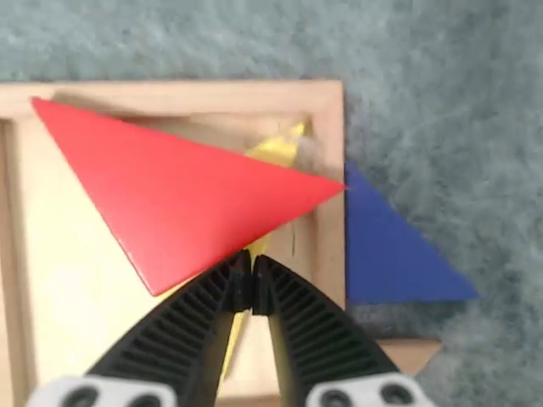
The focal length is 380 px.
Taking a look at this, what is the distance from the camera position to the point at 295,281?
111mm

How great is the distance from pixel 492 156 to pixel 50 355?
0.562 ft

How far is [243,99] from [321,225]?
49 millimetres

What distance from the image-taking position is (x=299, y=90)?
0.410ft

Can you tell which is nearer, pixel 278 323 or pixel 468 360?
pixel 278 323

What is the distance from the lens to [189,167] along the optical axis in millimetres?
116

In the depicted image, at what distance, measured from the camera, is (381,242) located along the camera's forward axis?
0.429 feet

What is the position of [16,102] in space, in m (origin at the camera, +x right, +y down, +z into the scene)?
(-0.083, -0.032, 0.121)

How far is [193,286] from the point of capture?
104mm

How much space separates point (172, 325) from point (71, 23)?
4.10 inches

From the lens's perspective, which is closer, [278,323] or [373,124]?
[278,323]

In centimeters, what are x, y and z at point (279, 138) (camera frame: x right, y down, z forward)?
(0.0, -2.2, 12.8)

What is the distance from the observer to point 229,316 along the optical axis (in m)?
0.11

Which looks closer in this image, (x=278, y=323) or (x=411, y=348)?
(x=278, y=323)

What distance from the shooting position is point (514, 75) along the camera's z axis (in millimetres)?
135

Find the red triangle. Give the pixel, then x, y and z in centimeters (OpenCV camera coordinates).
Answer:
(178, 199), at (-3.1, -0.1, 11.6)

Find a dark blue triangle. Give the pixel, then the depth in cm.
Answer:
(382, 251), 13.1 cm

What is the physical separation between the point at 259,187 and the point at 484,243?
0.09 meters

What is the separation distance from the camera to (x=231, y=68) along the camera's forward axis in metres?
0.13
